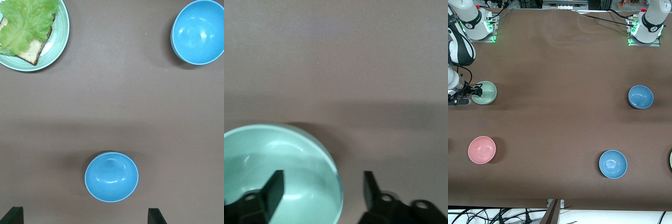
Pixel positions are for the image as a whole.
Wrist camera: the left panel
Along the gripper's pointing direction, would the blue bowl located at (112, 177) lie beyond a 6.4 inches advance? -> yes
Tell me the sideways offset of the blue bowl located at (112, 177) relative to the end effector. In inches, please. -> right 1.7 inches
